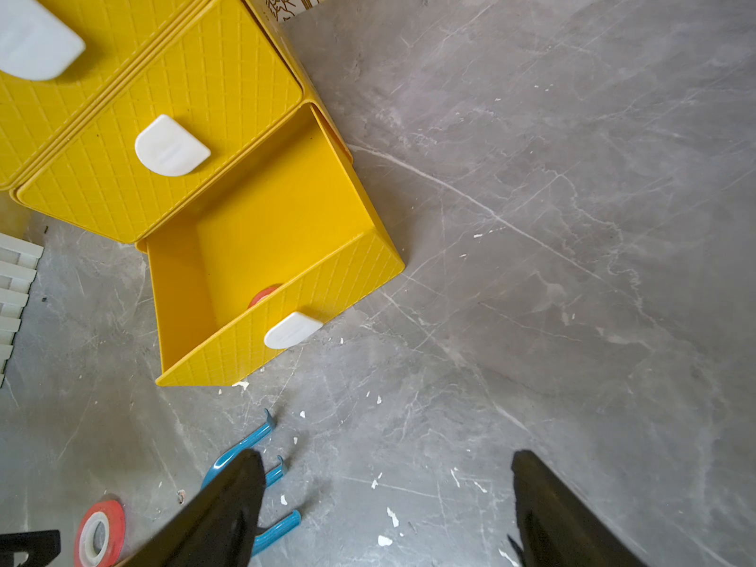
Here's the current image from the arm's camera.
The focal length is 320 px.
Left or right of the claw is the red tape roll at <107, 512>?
Left

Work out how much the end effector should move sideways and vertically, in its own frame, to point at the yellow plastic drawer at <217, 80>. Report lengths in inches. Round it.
Left by 4 in, then up by 4 in

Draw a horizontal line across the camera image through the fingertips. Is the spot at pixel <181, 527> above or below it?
Below

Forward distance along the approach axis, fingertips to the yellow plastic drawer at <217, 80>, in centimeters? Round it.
About 17 cm

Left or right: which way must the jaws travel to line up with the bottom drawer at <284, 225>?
Left

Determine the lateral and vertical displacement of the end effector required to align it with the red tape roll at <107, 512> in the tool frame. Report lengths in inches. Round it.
Left by 10 in, then down by 8 in

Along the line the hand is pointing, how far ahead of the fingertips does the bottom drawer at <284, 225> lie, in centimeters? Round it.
About 23 cm

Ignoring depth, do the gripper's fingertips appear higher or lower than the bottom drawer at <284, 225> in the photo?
Lower

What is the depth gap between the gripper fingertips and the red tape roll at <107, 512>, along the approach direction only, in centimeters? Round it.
About 11 cm

